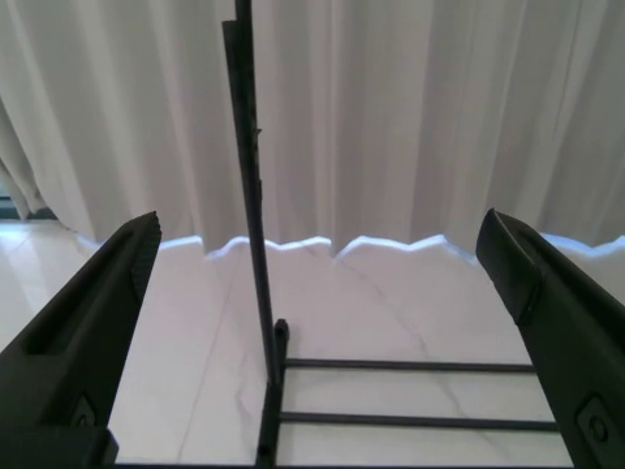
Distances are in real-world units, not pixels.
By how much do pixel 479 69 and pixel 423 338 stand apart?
696 millimetres

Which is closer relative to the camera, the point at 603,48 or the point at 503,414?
the point at 503,414

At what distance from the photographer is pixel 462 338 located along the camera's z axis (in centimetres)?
107.0

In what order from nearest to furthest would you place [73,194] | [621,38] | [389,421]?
[389,421]
[621,38]
[73,194]

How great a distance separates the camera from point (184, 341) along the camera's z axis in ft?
3.460

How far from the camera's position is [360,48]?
1.088 m

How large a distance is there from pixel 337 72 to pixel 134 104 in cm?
58.4

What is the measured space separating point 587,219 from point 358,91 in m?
0.807

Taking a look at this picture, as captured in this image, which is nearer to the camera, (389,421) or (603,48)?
(389,421)

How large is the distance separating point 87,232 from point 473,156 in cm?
124.6

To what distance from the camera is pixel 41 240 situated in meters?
1.424

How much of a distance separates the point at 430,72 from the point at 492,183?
0.368 meters

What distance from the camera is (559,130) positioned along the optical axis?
3.771 ft

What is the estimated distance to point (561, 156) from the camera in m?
1.202

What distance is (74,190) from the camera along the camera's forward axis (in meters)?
1.315

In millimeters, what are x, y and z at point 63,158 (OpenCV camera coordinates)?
(-772, -236, 1257)

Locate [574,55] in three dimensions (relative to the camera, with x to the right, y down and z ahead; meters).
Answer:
(0.637, -0.436, 1.064)

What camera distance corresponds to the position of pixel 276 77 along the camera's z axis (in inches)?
44.55

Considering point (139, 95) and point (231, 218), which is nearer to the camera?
point (139, 95)

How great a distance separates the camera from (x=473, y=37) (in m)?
1.069

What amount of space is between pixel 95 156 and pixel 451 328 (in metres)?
1.156

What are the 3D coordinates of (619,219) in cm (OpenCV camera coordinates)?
(92.2, -4.5, 132.4)

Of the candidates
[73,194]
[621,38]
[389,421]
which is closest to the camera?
[389,421]
